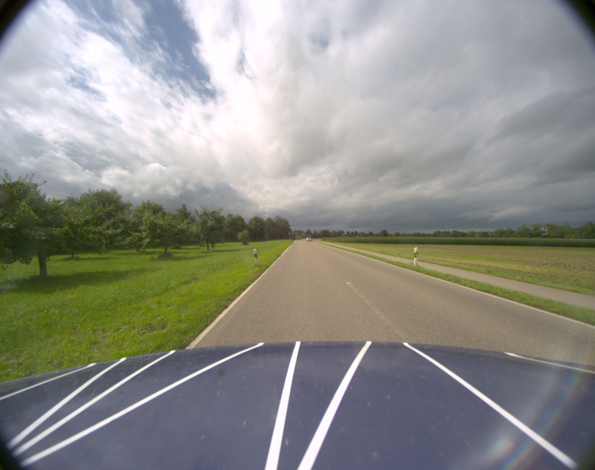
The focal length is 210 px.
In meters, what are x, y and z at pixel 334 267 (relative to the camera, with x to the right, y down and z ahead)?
(1.83, 1.54, 10.69)

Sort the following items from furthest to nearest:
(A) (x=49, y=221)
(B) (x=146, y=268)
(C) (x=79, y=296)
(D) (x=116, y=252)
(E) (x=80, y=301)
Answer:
(D) (x=116, y=252) > (B) (x=146, y=268) > (A) (x=49, y=221) > (C) (x=79, y=296) > (E) (x=80, y=301)

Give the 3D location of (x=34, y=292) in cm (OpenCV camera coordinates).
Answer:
(-1058, 221, 835)

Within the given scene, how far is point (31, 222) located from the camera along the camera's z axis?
9.44 meters

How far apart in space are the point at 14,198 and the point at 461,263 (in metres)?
28.4

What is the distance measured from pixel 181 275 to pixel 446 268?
15.9m

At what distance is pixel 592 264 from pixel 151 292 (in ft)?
123

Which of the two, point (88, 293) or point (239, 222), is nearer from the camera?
point (88, 293)

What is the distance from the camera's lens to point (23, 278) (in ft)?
40.5

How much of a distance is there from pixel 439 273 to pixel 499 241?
3805 inches

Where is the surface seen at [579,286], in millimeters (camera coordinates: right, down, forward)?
(13140, 2310, 9787)

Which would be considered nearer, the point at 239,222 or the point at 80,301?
the point at 80,301

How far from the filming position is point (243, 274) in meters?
9.55

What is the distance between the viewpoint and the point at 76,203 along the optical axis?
35.5m

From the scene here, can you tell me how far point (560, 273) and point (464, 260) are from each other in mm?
7624

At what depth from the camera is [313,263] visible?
1251 cm

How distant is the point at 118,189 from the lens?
41.6m

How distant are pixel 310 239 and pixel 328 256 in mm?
50649

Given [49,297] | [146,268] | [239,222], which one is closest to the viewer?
[49,297]

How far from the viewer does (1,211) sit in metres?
9.42

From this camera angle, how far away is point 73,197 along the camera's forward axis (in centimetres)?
3854

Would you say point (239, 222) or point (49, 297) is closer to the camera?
point (49, 297)

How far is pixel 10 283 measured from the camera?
35.0 ft
